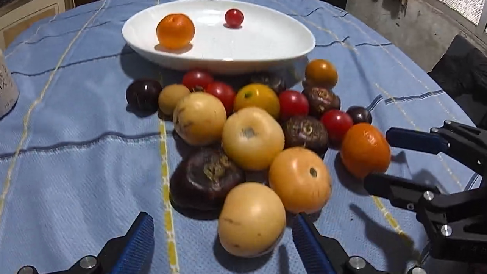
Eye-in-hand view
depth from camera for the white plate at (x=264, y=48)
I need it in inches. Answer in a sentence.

From the lens, the white plate at (x=264, y=48) is about 11.3 in away.

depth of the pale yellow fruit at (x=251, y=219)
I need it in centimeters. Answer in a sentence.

The camera is separated from the pale yellow fruit at (x=251, y=219) by 10.8 cm.

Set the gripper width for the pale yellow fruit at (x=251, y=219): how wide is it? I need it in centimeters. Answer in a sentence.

Measured across, the pale yellow fruit at (x=251, y=219) comes to 3.4 cm.

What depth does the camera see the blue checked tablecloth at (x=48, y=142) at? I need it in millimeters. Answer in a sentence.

In camera coordinates, the blue checked tablecloth at (x=48, y=142) has a depth of 172 mm.

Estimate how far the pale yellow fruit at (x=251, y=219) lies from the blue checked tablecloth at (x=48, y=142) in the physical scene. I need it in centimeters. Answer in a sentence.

The real-world distance between the blue checked tablecloth at (x=48, y=142) and the pale yellow fruit at (x=251, y=219) is approximately 19.1 cm.

